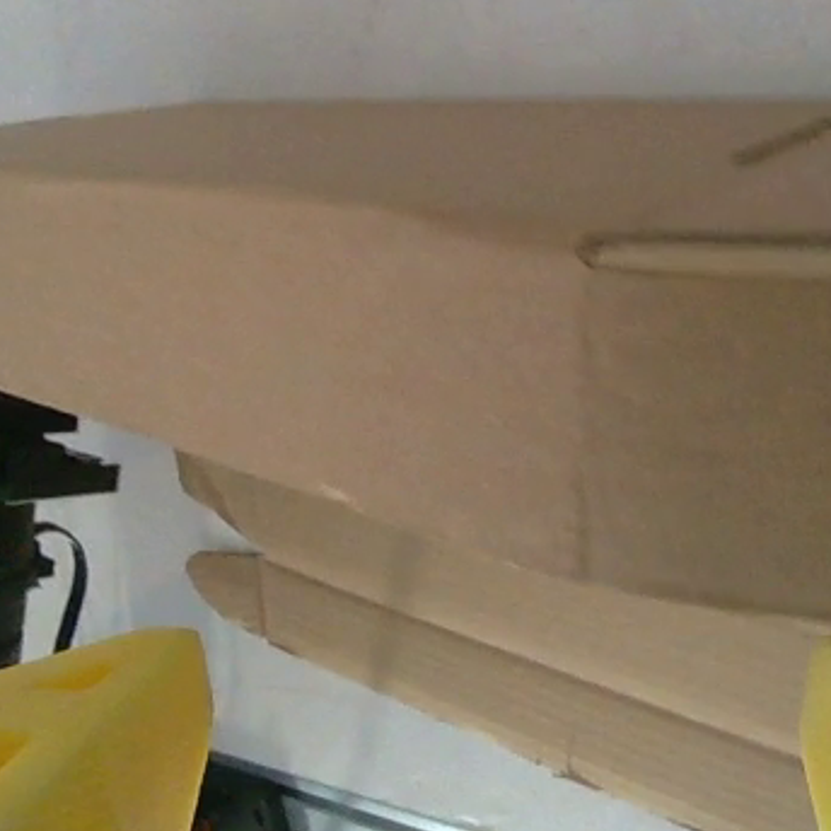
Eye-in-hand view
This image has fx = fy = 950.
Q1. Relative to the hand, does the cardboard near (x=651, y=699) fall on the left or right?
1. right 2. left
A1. 1

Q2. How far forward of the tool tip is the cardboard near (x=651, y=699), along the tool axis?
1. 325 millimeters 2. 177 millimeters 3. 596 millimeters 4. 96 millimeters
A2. 2

